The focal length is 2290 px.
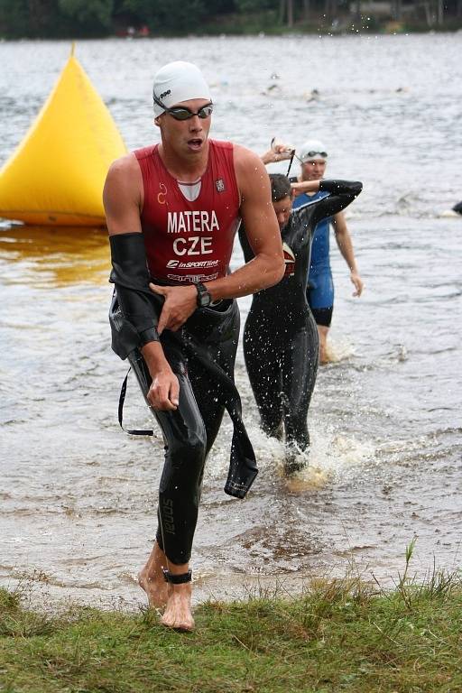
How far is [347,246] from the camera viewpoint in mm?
17953

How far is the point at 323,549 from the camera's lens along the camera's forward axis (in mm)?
11109

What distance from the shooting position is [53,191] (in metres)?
29.2

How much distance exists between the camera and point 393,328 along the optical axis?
20.9 m

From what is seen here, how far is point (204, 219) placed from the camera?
8523 mm

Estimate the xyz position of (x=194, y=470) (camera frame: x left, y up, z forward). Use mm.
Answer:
(131, -445, 8227)

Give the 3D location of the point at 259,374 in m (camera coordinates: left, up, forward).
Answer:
(-0.17, -0.17, 13.37)

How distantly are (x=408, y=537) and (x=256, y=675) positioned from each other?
163 inches

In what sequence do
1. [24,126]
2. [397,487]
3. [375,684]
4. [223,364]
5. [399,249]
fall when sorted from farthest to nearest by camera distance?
[24,126] → [399,249] → [397,487] → [223,364] → [375,684]

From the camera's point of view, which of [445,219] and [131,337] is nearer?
[131,337]

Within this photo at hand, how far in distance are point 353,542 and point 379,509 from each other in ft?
3.41

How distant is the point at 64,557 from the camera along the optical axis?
10.8 meters

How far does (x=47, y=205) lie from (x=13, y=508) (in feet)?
56.8

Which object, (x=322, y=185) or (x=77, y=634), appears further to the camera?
(x=322, y=185)

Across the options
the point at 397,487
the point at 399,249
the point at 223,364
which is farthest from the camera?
the point at 399,249

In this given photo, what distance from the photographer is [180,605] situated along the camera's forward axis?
8289 mm

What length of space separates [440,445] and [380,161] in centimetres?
3007

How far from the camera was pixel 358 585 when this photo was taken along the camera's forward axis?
8.78 metres

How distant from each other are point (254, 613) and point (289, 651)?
26.9 inches

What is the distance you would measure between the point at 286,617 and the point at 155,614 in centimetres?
47

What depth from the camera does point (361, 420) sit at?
15.6 m

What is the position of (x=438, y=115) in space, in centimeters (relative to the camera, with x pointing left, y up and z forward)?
(-574, 641, 6350)

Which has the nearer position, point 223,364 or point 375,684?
point 375,684
